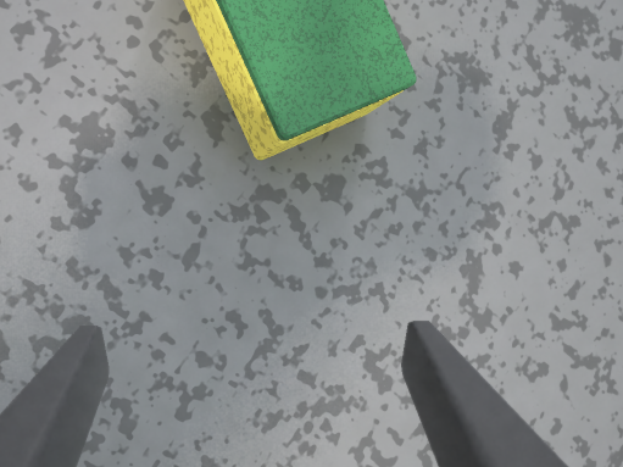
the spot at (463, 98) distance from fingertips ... 7.0 inches
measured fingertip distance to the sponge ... 4.4 inches
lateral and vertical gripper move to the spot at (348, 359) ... 1.6 inches right / 2.6 inches down
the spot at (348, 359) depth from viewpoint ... 8.5 inches
